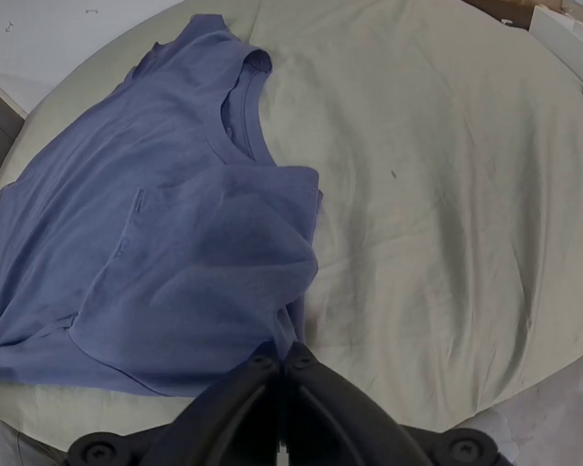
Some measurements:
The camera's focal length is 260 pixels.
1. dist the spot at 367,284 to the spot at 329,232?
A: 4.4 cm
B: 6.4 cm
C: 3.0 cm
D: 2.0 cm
A
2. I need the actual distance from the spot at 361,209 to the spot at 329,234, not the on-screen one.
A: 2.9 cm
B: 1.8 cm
A
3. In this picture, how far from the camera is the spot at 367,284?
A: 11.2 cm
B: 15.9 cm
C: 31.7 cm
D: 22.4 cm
B
